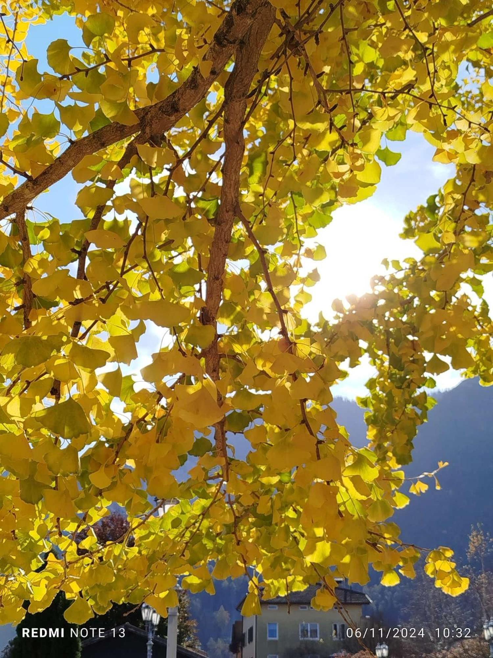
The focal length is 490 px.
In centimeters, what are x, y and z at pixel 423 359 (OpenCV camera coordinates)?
(84, 14, 232)

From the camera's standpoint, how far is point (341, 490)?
849mm

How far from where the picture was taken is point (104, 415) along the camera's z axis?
2.86ft

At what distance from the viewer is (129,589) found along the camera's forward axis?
149cm

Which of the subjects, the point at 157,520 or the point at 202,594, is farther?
the point at 202,594

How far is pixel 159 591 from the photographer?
1246 mm

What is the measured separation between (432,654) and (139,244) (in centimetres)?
2017

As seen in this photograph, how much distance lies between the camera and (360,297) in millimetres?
1700

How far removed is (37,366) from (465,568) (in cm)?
2970

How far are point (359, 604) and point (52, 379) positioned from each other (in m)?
20.3

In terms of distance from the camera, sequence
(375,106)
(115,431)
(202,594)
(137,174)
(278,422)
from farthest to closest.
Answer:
1. (202,594)
2. (375,106)
3. (137,174)
4. (115,431)
5. (278,422)

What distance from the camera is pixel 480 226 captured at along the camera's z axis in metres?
1.58

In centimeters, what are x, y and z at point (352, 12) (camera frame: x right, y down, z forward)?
(20, -60, 94)

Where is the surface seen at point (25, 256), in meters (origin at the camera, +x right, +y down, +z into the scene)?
(-0.46, -0.15, 1.03)

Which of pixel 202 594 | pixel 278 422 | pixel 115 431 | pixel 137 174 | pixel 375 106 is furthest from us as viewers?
pixel 202 594

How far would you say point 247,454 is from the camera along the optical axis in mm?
1273

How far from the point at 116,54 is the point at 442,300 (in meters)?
0.84

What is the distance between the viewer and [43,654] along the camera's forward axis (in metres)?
7.89

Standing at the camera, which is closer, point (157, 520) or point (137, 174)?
point (137, 174)

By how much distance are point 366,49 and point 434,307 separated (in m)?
0.68

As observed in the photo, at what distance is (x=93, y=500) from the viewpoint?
3.18 feet

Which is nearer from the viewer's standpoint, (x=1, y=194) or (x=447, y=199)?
(x=1, y=194)

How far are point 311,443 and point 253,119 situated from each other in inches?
64.8
